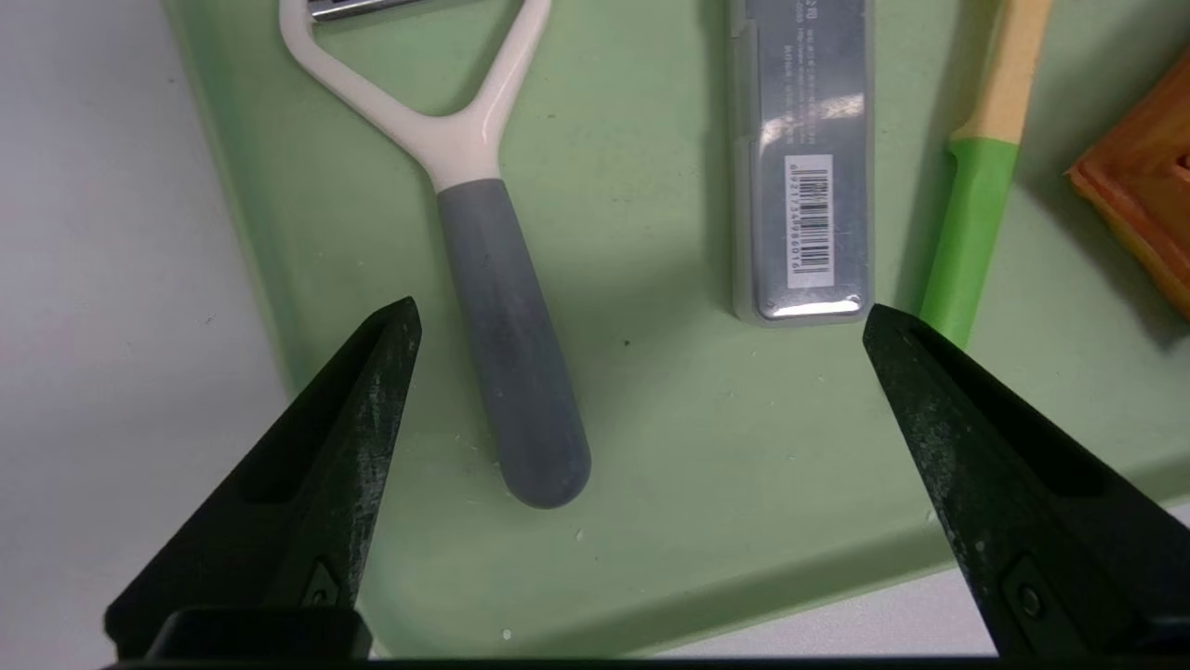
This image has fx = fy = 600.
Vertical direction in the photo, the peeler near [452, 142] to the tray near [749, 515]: down.
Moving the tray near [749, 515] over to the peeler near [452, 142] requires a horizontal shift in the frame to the left.
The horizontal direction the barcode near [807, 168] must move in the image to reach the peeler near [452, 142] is left.
